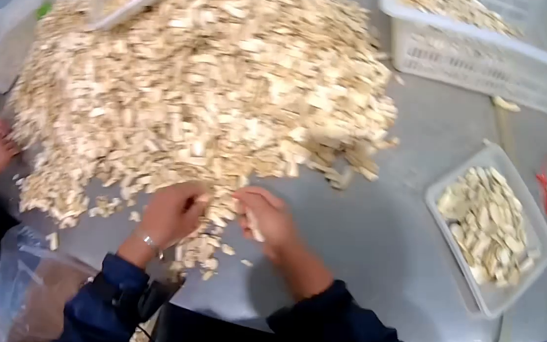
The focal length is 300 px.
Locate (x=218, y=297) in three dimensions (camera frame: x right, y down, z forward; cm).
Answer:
(-8.3, 20.4, 44.7)

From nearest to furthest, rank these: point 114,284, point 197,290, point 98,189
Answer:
point 114,284 < point 197,290 < point 98,189

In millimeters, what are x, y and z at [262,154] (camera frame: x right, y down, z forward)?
(-19, -30, 531)

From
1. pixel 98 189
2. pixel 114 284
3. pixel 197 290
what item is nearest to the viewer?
pixel 114 284

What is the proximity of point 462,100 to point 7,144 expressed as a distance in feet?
3.896

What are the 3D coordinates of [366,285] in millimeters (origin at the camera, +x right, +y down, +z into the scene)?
(146, 183, 434)

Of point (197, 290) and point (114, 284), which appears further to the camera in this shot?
point (197, 290)

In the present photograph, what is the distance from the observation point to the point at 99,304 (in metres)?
0.323

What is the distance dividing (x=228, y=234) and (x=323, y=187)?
0.176m

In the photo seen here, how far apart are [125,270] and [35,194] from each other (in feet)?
1.490

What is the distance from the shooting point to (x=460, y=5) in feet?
1.759

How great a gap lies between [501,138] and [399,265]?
15.02 inches

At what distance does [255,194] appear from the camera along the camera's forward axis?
17.70 inches

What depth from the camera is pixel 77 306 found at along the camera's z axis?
12.74 inches

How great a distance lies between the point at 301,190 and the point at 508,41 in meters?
0.593

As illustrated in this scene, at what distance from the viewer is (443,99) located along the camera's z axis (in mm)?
555

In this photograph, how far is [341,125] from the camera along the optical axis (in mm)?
510

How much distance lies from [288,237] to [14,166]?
33.70 inches

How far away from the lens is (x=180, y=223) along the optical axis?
41.2cm

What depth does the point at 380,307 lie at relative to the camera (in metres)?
0.422

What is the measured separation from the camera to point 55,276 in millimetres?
644

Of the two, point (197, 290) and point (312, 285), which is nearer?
point (312, 285)
